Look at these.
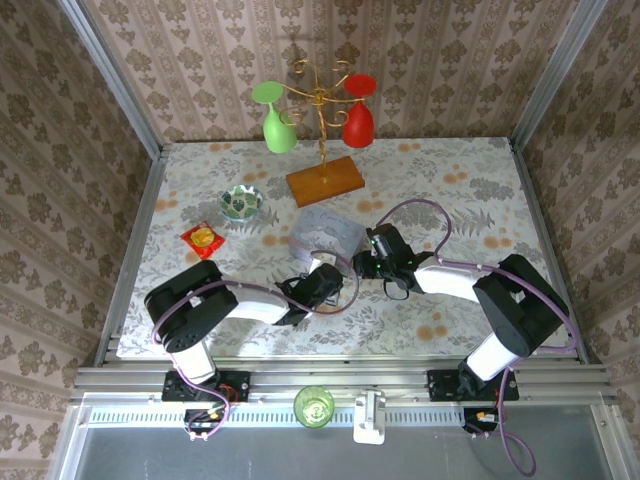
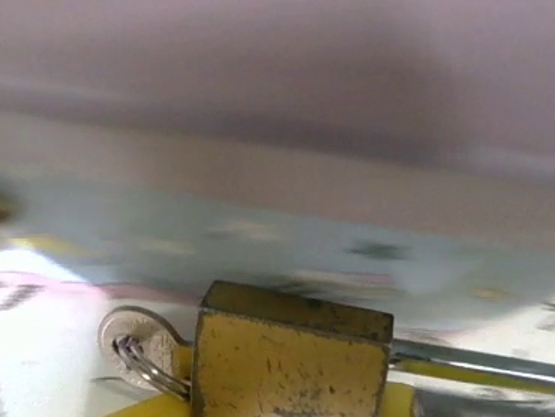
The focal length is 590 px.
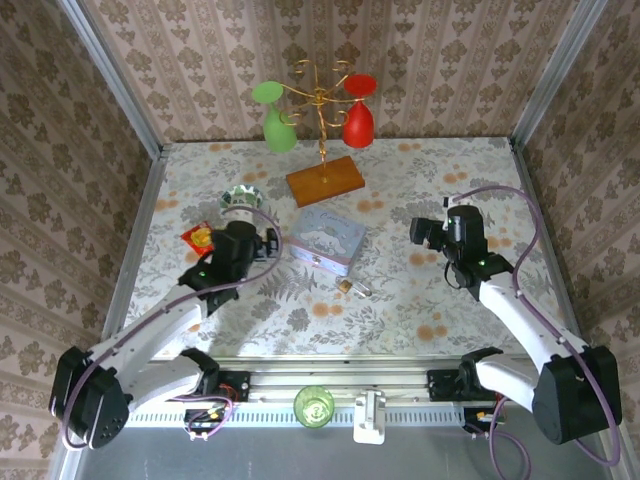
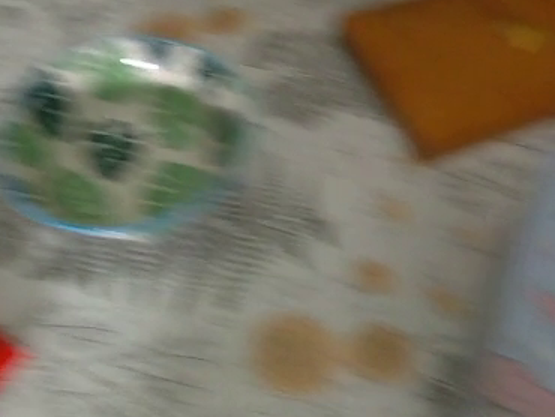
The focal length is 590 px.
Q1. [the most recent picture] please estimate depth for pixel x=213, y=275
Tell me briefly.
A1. Maybe 29.7 cm.

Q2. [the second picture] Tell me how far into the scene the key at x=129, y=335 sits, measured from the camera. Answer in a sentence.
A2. The key at x=129, y=335 sits about 10.0 cm away.

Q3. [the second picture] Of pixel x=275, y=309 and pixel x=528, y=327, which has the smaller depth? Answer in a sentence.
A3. Pixel x=275, y=309 is closer.

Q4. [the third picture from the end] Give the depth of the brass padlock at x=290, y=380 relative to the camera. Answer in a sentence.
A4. The depth is 8.3 cm.

